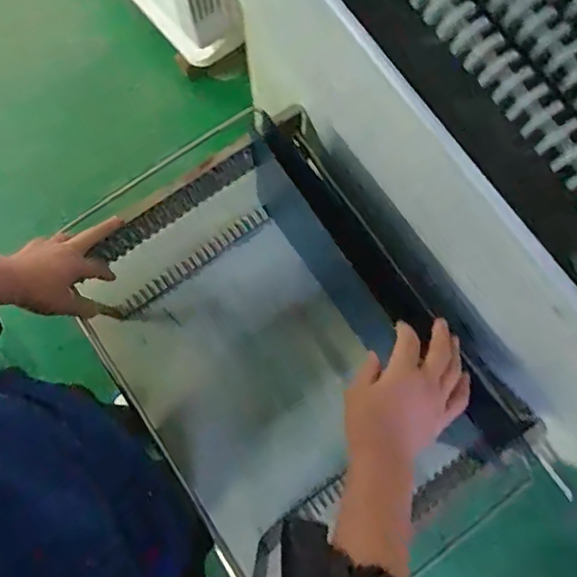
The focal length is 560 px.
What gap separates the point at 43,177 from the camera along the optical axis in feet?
5.415

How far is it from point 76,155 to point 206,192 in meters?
1.021

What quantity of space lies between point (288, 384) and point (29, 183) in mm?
1183

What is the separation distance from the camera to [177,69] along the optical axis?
5.299 ft

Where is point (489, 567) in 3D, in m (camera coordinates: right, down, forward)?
(0.398, 0.551, 1.177)

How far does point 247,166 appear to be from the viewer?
81.8 cm

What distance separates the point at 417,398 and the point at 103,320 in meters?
0.582

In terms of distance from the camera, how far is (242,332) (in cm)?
93.7

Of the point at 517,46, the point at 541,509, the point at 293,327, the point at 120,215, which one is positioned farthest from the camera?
the point at 541,509

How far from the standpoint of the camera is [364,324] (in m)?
0.876

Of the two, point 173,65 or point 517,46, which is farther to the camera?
point 173,65

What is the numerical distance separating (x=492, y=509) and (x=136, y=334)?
587 millimetres

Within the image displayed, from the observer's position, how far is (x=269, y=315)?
36.80 inches

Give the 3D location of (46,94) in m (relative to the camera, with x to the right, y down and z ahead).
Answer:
(-0.753, -0.603, 1.667)

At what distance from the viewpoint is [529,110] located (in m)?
0.484

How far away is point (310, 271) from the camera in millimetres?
935

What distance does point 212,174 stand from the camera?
2.641ft

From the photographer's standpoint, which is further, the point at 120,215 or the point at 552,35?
the point at 120,215

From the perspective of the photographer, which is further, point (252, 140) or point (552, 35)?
point (252, 140)

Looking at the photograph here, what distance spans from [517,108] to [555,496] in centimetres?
88.6

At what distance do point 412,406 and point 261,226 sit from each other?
0.499 meters

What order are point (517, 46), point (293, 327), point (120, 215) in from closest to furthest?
point (517, 46) < point (120, 215) < point (293, 327)

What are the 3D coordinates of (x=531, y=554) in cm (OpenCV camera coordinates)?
(45.1, 49.2, 110.4)
